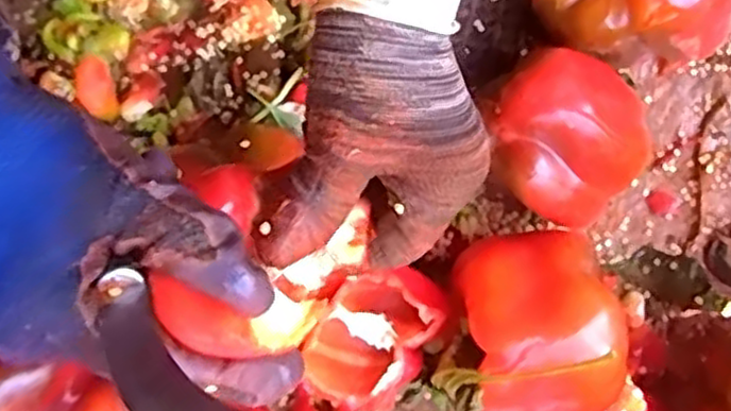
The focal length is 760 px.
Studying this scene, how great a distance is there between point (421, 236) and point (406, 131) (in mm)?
48

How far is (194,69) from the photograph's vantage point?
481 mm

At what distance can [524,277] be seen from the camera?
1.223ft

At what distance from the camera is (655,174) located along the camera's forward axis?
446mm

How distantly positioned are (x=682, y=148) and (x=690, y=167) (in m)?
0.01

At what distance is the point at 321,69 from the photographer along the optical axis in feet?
0.87

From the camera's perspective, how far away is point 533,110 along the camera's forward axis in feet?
1.19

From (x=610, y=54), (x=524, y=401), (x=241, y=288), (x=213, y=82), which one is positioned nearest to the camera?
(x=241, y=288)

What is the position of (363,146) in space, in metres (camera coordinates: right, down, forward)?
(0.000, -0.021, 0.263)

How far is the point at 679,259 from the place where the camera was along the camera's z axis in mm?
432

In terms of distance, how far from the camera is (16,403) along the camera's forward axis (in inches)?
15.43

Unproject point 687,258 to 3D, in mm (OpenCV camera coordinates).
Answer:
(188, 31, 431)

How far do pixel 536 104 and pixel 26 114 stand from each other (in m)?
0.21

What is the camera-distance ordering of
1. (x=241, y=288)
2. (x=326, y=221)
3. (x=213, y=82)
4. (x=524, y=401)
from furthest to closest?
1. (x=213, y=82)
2. (x=524, y=401)
3. (x=326, y=221)
4. (x=241, y=288)

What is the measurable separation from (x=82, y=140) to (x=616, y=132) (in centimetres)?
24.5

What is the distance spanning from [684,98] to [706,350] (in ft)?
0.50

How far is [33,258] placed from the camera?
0.851 ft

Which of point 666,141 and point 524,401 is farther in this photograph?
point 666,141

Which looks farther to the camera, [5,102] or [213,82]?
[213,82]

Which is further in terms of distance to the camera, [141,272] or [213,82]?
[213,82]

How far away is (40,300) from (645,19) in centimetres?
28.9

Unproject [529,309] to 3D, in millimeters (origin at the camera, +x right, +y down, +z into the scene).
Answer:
(78, 48, 358)

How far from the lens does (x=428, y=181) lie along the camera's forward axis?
0.28 metres
